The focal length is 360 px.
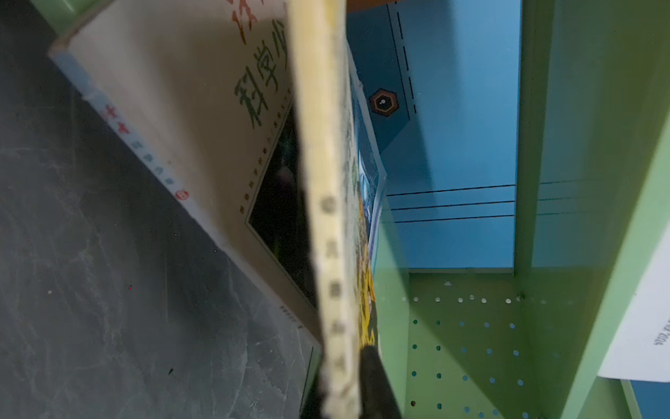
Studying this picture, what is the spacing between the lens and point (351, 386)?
0.072 metres

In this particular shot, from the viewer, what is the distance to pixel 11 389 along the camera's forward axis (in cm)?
19.6

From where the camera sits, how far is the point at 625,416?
14.86 inches

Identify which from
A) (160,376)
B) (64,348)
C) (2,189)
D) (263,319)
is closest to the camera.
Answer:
(2,189)

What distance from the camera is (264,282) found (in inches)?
6.23

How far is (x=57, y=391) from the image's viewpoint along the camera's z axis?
0.216 metres

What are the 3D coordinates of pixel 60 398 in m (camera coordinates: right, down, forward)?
(-0.148, 0.094, 0.218)

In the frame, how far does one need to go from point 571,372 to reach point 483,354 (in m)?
0.252

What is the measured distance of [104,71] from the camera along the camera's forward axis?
91mm

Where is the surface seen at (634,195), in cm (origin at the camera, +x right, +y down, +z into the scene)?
(9.2, -0.4, 10.6)

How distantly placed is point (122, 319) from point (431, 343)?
1.200 ft

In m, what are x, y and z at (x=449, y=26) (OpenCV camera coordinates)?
(0.148, -0.222, 0.436)

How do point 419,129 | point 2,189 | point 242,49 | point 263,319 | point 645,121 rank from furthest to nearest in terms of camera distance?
point 419,129
point 263,319
point 2,189
point 242,49
point 645,121

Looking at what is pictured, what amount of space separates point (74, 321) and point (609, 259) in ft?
0.886

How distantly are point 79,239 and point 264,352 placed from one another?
233mm

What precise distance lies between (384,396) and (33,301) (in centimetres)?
20.8

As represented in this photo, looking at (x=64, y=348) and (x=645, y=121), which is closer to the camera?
(x=645, y=121)

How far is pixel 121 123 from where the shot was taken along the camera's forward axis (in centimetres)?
9.7

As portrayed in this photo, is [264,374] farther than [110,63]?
Yes

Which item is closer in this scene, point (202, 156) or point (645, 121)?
point (645, 121)

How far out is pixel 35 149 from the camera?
0.200m

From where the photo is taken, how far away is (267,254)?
16.1 centimetres

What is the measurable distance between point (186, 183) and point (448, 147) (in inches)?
20.56
